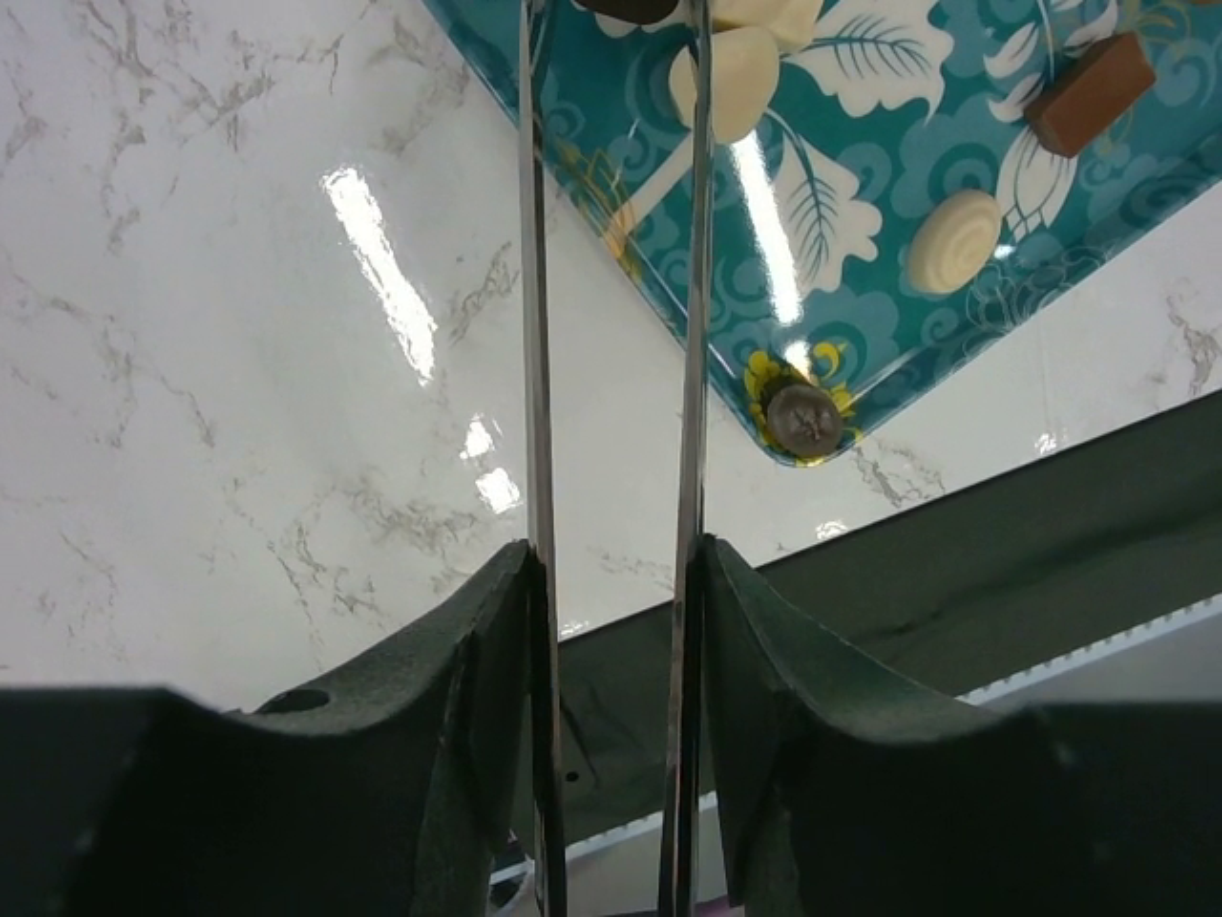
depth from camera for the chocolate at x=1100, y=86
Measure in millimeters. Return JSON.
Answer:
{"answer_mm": 244}
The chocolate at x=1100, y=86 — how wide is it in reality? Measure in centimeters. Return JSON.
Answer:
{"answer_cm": 2.3}
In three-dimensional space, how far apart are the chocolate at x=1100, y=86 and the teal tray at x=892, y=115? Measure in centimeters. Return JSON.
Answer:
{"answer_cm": 6.7}
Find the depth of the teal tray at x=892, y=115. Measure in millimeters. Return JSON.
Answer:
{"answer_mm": 252}
